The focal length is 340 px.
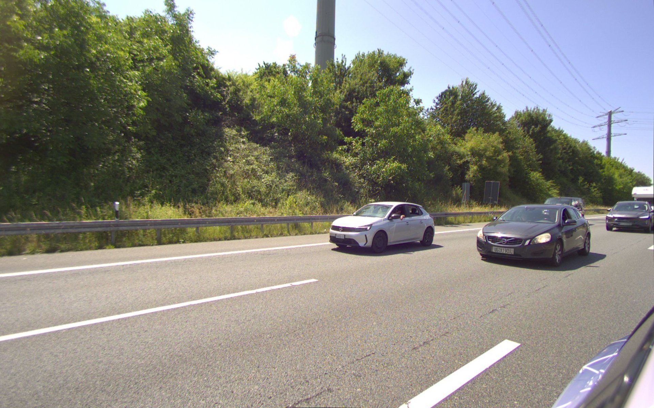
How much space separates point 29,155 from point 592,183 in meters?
97.3

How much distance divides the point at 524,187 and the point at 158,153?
153 ft

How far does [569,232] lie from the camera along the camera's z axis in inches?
332

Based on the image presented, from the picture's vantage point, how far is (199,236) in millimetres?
12100

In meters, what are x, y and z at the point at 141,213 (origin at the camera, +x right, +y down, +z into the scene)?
(-6.24, 0.45, 11.66)

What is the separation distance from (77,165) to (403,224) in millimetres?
14268

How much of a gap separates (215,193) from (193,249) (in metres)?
6.83

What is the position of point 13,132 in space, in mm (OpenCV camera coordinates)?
(-13213, -2794, 14434)

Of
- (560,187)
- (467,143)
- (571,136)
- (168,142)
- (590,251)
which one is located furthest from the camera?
(571,136)

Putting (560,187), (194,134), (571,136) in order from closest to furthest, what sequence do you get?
(194,134) < (560,187) < (571,136)

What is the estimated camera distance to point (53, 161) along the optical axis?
12952mm

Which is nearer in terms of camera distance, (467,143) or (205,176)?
(205,176)

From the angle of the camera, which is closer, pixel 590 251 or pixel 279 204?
pixel 590 251

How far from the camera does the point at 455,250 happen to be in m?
10.2

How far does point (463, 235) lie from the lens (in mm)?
14801

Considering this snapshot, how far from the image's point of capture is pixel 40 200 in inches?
492

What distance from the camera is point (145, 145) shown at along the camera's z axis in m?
17.5

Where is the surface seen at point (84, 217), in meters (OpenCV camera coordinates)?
(-7.45, 0.51, 10.57)

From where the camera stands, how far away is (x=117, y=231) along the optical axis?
10.9 metres

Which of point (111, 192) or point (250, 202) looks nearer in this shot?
point (111, 192)

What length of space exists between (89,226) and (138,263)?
3.86 metres

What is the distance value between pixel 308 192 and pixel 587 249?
1305 cm

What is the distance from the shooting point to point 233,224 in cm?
1314
